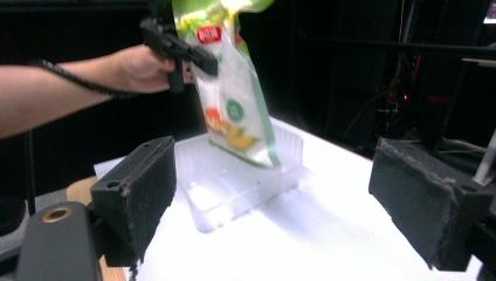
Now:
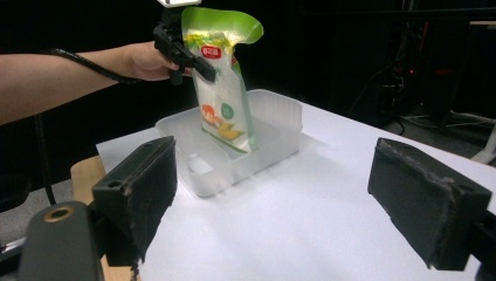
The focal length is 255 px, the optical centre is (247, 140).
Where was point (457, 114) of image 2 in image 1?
[449, 141]
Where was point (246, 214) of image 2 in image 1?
[245, 252]
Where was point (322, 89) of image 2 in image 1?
[318, 111]
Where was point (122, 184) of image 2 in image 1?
on the gripper
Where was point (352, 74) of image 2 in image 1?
[349, 98]
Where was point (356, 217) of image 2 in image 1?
[354, 260]
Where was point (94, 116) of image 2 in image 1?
[90, 128]
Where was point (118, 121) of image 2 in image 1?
[115, 133]
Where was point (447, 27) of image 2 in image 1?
[439, 57]
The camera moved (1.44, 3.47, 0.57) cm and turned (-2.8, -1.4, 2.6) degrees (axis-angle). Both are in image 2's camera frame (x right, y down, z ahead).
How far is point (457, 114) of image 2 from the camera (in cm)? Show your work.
Same point in image 1: (449, 141)
Lens distortion: small
Corrected for the turn = (449, 141) rotated by (2.8, 1.4, -2.6) degrees = (459, 119)
Shift in y = 119 - 114 = 5 px, too small to triangulate
Depth ≈ 187.3 cm
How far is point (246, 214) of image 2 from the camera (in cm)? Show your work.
Same point in image 1: (245, 252)
Lens distortion: small
Corrected for the turn = (245, 252) rotated by (2.8, 1.4, -2.6) degrees = (256, 237)
Shift in y = 237 - 214 = 23 px
Pixels from centre = 237 - 140 = 97 px
Depth = (focal length × move down - pixels from centre × move ahead) / shift = (255 × 3.47 - 97 × 0.57) / 23 = (884.85 - 55.29) / 23 = 829.56 / 23 = 36.1 cm
